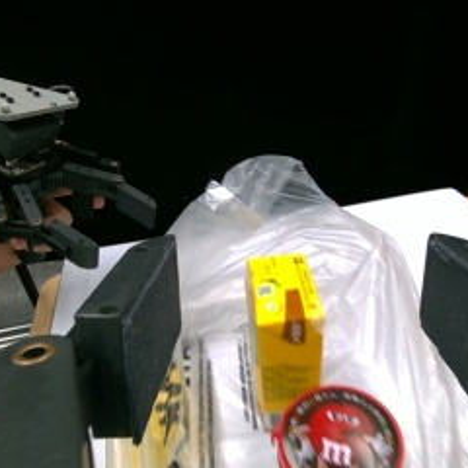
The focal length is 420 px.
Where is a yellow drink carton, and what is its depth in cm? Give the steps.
Pixel: (283, 297)
Edges: (253, 342), (323, 338)
Size in pixels = √((323 − 253)² + (342 − 338)²) = 70 px
Real size ≈ 4.2 cm
Distance from the camera = focal length × real size ÷ size in pixels = 420 × 4.2 ÷ 70 = 25.2 cm
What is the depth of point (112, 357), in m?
0.068
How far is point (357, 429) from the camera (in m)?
0.215
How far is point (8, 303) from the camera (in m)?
1.398
